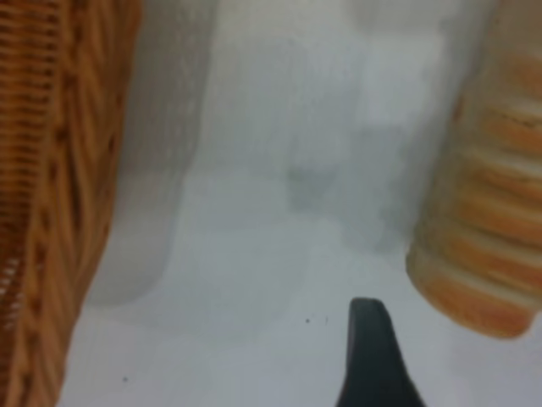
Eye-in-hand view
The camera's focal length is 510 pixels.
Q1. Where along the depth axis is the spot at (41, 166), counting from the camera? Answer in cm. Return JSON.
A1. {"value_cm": 14.5}

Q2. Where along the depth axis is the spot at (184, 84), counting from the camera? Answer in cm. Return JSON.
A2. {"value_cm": 22.6}

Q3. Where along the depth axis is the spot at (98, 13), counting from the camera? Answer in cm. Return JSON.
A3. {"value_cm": 13.5}

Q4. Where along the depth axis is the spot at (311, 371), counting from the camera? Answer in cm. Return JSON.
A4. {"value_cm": 25.9}

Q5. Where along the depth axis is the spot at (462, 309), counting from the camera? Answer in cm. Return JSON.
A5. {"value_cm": 19.8}

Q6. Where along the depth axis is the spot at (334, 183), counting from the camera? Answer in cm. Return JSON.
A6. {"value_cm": 23.0}

